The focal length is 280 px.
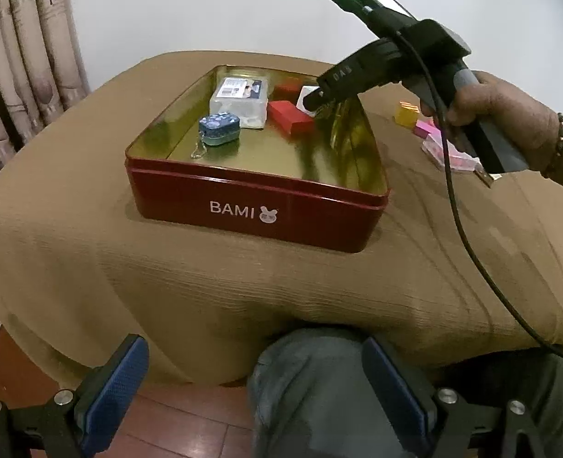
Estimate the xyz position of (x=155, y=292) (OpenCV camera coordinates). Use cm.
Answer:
(-9.0, 4.4, 18.5)

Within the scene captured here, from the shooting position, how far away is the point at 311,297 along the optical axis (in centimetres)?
17.6

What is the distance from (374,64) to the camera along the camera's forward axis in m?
0.187

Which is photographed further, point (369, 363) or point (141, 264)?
point (141, 264)

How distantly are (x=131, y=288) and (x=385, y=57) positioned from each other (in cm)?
26.5

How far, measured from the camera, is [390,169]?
0.286 meters

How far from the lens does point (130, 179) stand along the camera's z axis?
0.172 meters

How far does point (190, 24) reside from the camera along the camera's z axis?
1.760 feet

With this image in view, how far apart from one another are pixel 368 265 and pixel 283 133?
176mm

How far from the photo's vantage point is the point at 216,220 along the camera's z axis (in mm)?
190

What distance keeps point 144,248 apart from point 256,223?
81 millimetres

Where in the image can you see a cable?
(466, 242)

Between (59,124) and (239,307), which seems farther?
(59,124)

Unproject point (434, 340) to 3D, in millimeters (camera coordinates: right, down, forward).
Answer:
(118, 80, 179)

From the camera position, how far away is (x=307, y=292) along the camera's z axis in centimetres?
17.6

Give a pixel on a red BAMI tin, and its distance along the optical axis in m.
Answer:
[258,218], 0.183 m

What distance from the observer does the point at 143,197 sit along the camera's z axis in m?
0.181

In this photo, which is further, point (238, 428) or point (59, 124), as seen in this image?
point (238, 428)

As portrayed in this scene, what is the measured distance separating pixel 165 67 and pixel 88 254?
46.6 centimetres
